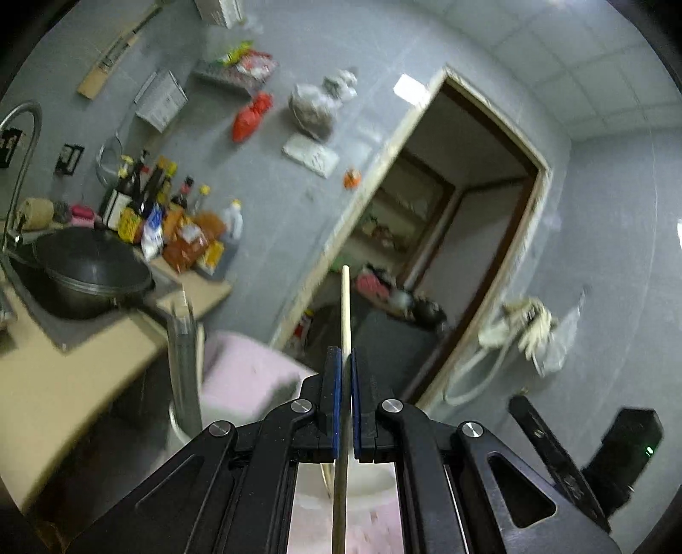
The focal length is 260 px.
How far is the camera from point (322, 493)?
255mm

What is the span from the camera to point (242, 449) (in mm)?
66

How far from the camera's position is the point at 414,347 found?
1.400 m

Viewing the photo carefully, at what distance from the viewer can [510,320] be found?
0.889 m

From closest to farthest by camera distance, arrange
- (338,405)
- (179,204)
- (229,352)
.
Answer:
(338,405), (229,352), (179,204)

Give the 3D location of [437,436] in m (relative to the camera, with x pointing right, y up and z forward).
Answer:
(0.031, -0.049, 0.072)

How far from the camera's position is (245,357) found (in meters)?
0.452

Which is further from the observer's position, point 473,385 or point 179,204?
point 473,385

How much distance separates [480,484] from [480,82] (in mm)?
1365

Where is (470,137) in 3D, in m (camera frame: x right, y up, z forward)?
(0.900, 1.051, 1.459)

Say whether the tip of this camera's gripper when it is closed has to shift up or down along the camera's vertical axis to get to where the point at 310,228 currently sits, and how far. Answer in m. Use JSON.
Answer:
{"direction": "up", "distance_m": 0.226}

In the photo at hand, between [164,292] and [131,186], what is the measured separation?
35.9cm

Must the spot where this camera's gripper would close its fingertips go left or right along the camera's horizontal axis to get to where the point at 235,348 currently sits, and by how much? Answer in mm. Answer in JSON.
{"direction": "left", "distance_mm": 205}

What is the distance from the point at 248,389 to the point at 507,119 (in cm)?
138.6

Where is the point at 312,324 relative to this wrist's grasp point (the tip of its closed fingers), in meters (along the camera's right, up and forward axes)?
(-0.225, -0.244, 1.806)

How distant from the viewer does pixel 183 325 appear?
13.2cm

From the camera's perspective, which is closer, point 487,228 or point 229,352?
point 229,352

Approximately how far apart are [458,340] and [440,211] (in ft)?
4.649

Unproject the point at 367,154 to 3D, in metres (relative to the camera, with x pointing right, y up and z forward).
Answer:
(0.085, 0.447, 0.802)

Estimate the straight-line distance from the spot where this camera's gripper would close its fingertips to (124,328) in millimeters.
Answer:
387

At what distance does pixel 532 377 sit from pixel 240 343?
38.34 inches

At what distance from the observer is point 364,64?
28.23 inches

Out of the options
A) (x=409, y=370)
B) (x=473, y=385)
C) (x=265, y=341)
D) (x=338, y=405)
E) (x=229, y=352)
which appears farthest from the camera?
(x=409, y=370)

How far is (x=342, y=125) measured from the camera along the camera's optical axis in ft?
2.506

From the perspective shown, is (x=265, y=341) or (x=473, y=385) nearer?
(x=265, y=341)

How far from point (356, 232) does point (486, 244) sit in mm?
1087

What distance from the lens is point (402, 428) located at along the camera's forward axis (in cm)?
7.2
